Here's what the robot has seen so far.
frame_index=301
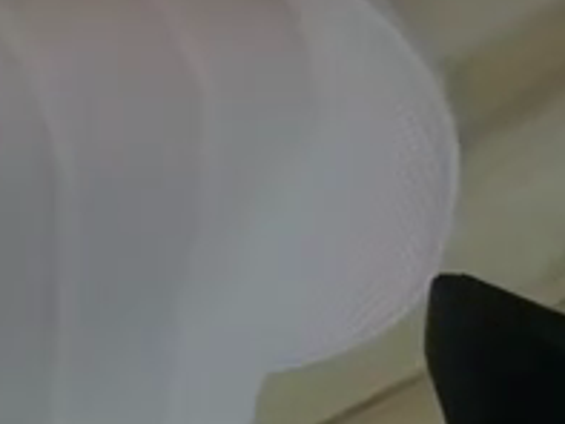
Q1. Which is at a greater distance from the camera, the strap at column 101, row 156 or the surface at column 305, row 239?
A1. The surface at column 305, row 239.

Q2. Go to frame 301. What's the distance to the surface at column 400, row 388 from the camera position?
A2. 26.4 cm.

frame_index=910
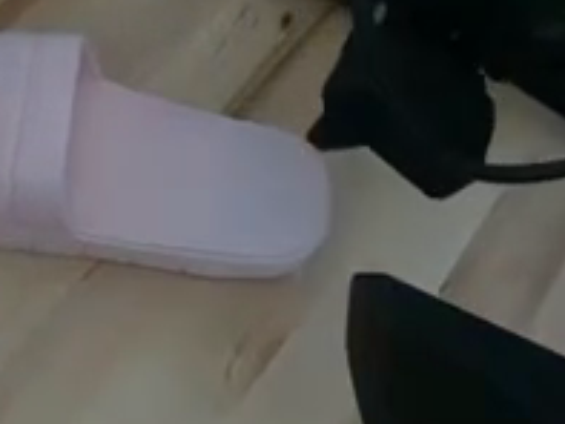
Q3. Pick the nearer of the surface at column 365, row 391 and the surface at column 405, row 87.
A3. The surface at column 365, row 391.

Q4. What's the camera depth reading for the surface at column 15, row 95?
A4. 41.0 cm.

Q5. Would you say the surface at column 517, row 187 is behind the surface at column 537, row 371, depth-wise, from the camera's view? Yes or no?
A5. Yes.

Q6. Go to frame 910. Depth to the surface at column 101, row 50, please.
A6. 50.3 cm.

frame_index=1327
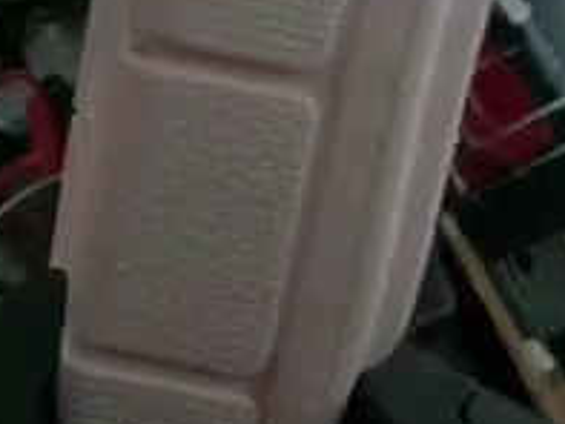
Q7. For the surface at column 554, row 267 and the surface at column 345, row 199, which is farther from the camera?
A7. The surface at column 554, row 267.

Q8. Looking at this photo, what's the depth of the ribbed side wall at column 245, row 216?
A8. 7.7 cm.

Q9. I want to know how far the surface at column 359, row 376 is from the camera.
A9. 8.2 cm.

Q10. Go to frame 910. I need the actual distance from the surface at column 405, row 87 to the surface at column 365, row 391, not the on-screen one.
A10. 25.9 cm.

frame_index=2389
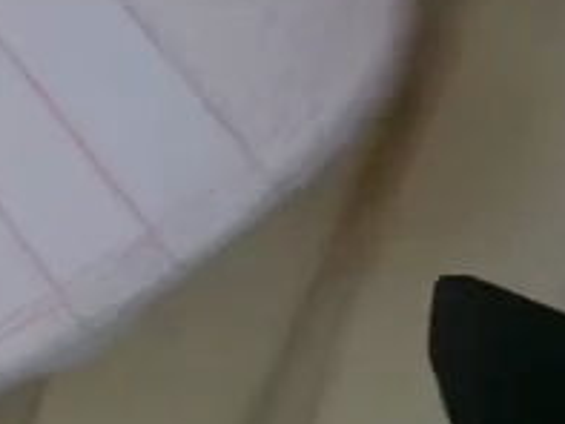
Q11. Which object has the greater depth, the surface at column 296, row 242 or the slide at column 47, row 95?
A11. The surface at column 296, row 242.

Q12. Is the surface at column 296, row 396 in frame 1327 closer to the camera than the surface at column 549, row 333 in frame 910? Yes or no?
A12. Yes.

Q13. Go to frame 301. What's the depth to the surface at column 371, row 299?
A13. 18.8 cm.

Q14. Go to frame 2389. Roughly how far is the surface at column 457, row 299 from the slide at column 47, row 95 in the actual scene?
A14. 9.9 cm.

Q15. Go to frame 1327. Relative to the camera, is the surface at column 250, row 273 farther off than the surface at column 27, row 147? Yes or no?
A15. No.

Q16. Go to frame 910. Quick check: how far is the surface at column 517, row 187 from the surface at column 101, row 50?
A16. 24.4 cm.

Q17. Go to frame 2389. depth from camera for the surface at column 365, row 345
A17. 24.6 cm.

